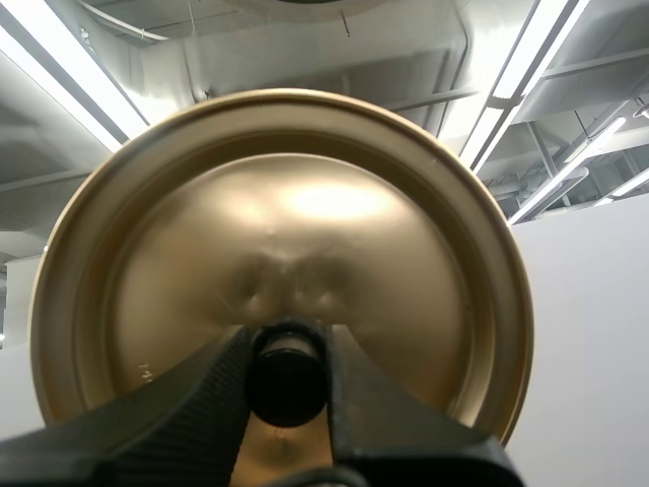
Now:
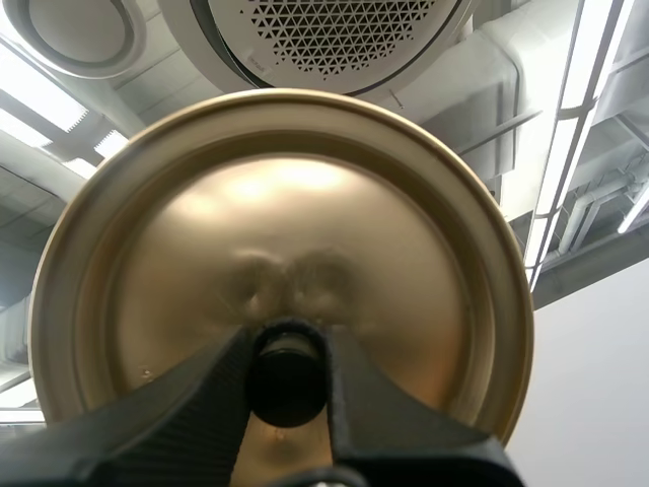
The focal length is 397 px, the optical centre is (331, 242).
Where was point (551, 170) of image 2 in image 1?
[465, 154]
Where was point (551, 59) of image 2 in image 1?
[498, 44]
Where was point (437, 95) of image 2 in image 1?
[386, 40]
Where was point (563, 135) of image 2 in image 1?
[486, 123]
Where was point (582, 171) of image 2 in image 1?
[489, 168]
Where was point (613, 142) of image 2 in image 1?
[520, 148]
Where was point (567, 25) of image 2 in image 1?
[522, 15]
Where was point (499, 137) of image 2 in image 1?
[431, 105]
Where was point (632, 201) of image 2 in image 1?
[519, 205]
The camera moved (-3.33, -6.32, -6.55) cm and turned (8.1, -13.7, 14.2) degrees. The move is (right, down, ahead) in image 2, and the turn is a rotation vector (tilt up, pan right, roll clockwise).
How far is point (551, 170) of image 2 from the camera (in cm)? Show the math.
In image 1: (465, 154)
Lens distortion: small
Corrected for the turn = (465, 154) rotated by (-8.1, 13.7, -14.2) degrees = (553, 160)
Parallax in y = 160 - 170 = -10 px
Pixels from centre = 160 - 242 = -82 px
Depth = (focal length * move down - pixels from centre * move ahead) / parallax = (397 * (-6.32) - (-82) * (-6.55)) / (-10) = (-2509.04 - 537.1) / (-10) = -3046.14 / (-10) = 304.6 cm
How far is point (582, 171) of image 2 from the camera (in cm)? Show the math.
In image 1: (489, 168)
Lens distortion: small
Corrected for the turn = (489, 168) rotated by (-8.1, 13.7, -14.2) degrees = (586, 166)
Parallax in y = 166 - 171 = -5 px, too small to triangulate
Depth by eye ~ 449.3 cm
